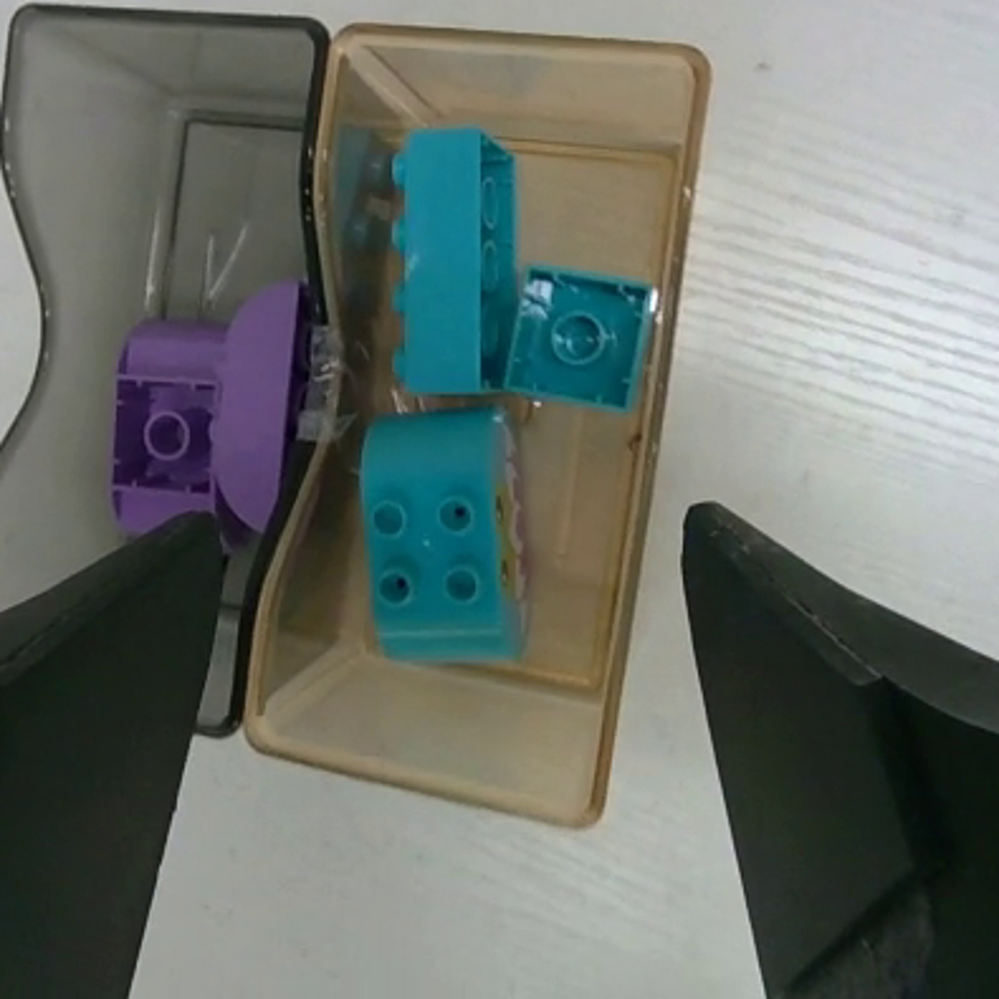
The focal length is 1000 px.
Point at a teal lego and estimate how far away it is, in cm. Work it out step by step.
Pixel: (443, 517)
Endpoints: (433, 414), (455, 661)
Size in the image = sqrt((455 - 433)**2 + (661 - 414)**2) = 248 px
Actual size ~ 5.8 cm
Distance = focal length * actual size / size in the image = 1000 * 5.8 / 248 = 23.4 cm
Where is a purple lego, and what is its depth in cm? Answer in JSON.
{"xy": [208, 393], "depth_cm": 26.3}
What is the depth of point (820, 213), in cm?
25.1
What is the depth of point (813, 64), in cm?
25.1
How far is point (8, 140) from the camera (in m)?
0.233
